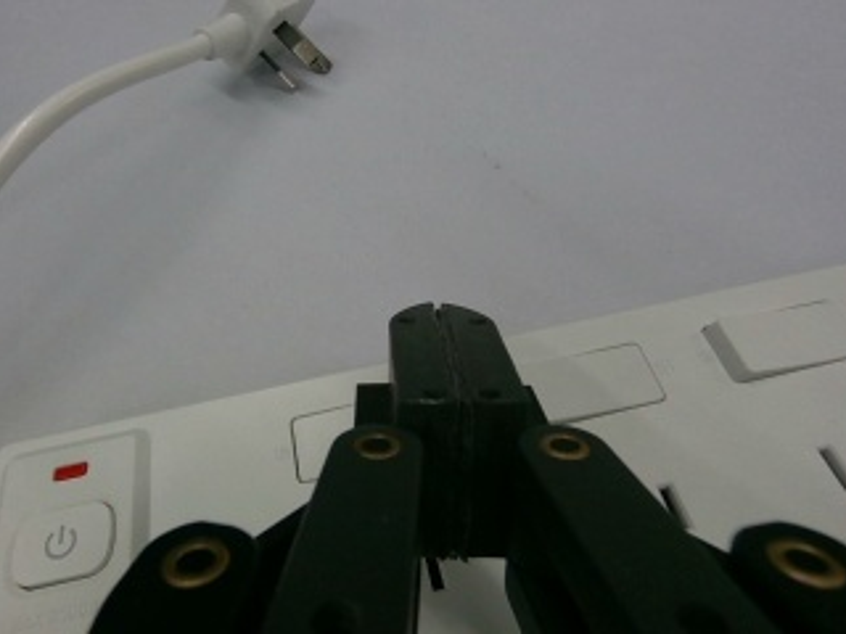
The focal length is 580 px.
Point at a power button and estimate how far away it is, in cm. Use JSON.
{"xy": [64, 540], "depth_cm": 10.3}
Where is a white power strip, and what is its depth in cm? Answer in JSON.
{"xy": [760, 389], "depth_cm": 11.2}
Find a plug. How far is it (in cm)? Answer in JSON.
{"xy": [255, 30], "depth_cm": 19.8}
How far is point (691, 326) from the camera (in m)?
0.121
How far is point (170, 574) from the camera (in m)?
0.055
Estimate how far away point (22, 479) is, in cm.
11.1
